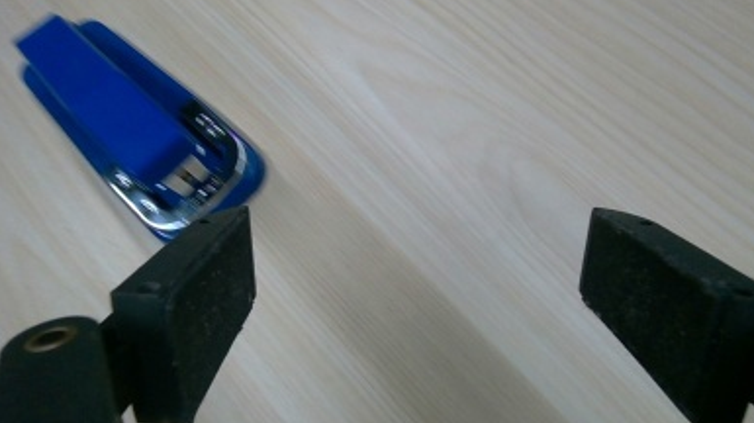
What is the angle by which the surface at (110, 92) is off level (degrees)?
4 degrees

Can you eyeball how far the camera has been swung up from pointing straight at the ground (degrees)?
18 degrees

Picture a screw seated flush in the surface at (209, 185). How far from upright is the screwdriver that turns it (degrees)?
26 degrees

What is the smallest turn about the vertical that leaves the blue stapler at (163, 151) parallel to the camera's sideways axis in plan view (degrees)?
41 degrees

